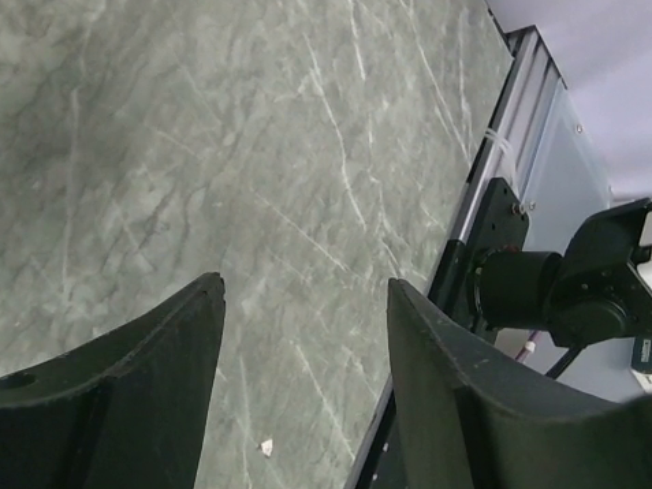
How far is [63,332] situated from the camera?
229mm

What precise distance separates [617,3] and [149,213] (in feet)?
1.601

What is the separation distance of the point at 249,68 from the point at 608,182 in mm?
568

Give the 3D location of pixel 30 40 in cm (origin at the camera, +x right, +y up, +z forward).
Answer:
(-12.5, 8.6, 22.1)

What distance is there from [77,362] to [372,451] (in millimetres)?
314

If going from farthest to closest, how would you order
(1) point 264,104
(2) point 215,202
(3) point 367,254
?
(3) point 367,254, (1) point 264,104, (2) point 215,202

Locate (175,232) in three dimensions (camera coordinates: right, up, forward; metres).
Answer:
(-0.075, 0.006, 0.267)

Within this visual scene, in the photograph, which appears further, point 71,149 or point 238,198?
point 238,198

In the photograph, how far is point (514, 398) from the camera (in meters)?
0.070

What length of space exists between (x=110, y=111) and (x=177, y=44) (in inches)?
2.08

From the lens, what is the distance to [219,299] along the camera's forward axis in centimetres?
14.5

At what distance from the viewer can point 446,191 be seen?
0.433 meters

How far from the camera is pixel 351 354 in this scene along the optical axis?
35.3 centimetres

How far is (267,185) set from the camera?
30.7cm

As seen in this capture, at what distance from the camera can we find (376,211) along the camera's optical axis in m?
0.373

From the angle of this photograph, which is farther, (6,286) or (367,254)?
(367,254)

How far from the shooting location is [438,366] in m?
0.087

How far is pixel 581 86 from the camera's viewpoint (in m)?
0.595

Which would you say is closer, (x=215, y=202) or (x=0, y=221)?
(x=0, y=221)

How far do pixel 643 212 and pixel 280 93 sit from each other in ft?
0.829

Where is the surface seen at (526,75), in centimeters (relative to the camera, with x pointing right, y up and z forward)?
(20.6, 17.3, 54.1)

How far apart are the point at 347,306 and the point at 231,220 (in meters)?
0.104

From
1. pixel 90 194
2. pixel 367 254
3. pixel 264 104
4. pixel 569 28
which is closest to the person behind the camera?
pixel 90 194
